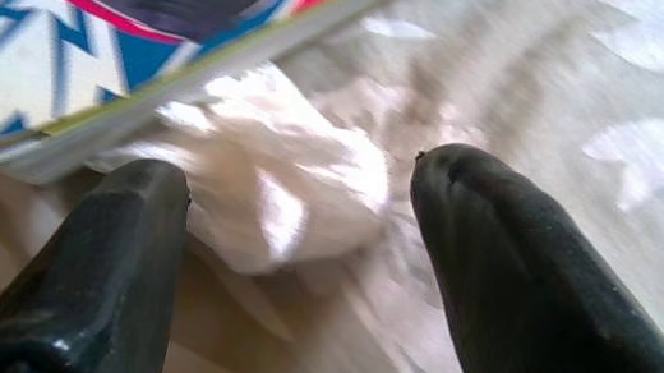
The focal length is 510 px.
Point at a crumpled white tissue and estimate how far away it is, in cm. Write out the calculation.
Location: (258, 202)
Edge pixels: (168, 105), (360, 245)
Apparent size = √((360 - 168)² + (245 - 105)²) = 238 px
True size ≈ 4.9 cm
Depth = focal length · true size / apparent size = 510 · 4.9 / 238 = 10.5 cm
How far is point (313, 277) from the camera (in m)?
0.109
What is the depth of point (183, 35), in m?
0.097
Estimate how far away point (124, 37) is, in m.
0.096
